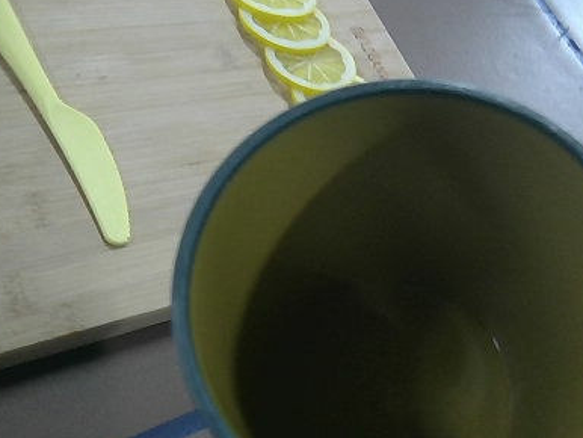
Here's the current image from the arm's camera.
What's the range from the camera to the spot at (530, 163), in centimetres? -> 11.8 centimetres
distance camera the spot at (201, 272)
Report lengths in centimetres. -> 10.3 centimetres
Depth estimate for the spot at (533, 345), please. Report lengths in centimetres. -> 14.3 centimetres
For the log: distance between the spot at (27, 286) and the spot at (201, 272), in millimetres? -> 229 millimetres
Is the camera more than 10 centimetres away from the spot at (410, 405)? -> yes
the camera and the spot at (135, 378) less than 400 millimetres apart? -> yes
